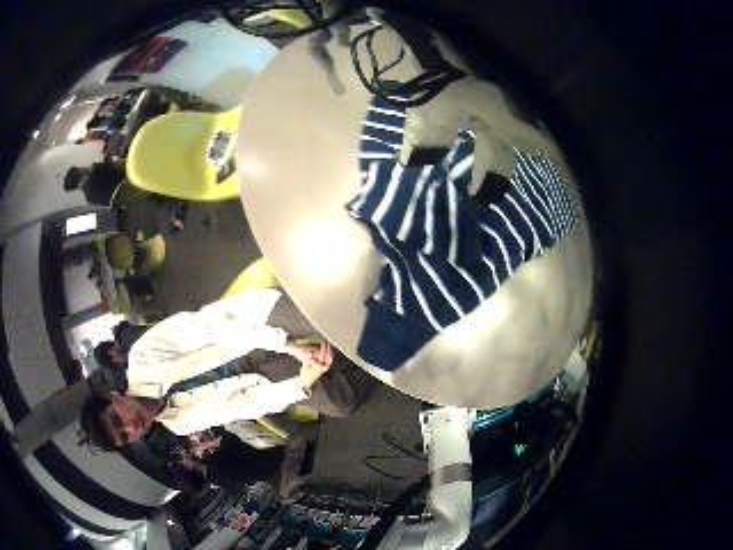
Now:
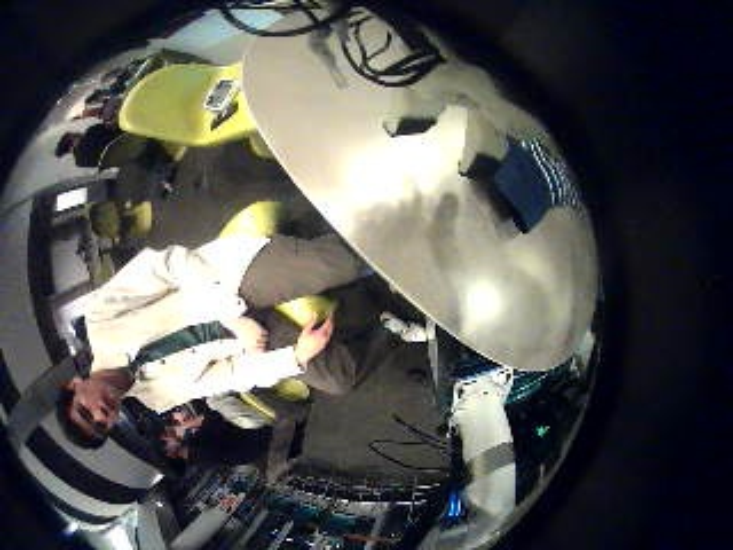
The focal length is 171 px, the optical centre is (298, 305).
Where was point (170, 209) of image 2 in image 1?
[182, 245]
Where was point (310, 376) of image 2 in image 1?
[314, 401]
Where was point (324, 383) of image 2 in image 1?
[327, 407]
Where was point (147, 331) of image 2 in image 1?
[179, 370]
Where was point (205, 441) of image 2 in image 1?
[221, 460]
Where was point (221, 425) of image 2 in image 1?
[237, 445]
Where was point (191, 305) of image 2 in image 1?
[214, 349]
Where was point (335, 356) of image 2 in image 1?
[335, 383]
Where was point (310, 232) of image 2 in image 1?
hidden
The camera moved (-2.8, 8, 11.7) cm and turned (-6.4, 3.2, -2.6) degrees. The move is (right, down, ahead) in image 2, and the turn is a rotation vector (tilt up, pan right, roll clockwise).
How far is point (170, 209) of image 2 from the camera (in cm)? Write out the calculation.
In image 1: (182, 245)
Lens distortion: too large to triangulate
Depth ≈ 137.9 cm
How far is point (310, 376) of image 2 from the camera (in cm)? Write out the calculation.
In image 1: (314, 401)
Lens distortion: too large to triangulate
Depth ≈ 52.7 cm
